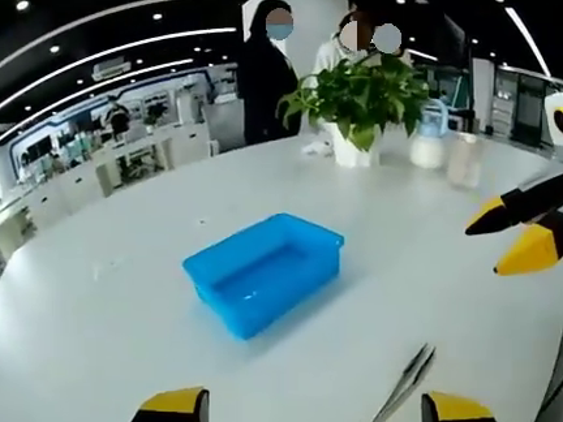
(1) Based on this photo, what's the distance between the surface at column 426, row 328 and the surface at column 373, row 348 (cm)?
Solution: Roughly 6.7 centimeters.
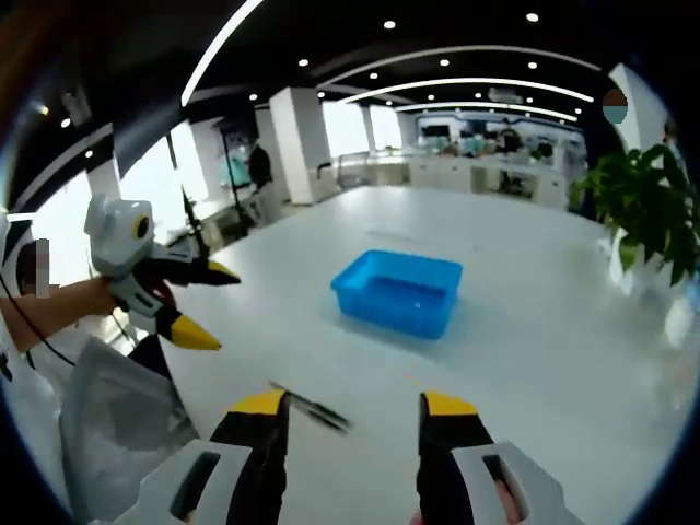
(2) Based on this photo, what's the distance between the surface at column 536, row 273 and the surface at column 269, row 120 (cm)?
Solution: Roughly 429.3 centimeters.
